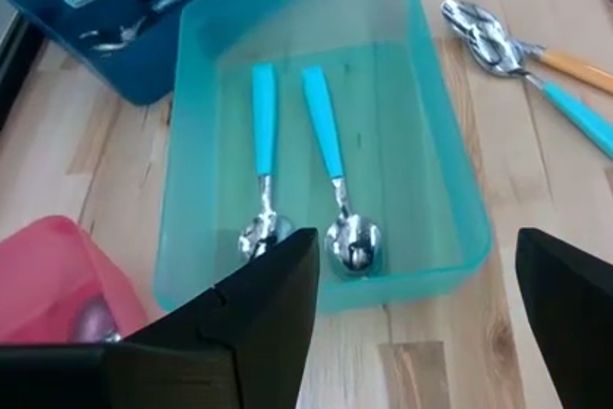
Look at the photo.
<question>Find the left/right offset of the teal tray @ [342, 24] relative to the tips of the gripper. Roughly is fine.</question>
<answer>4 cm left or so.</answer>
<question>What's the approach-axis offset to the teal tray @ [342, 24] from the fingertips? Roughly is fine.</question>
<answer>Looks like 34 cm.</answer>
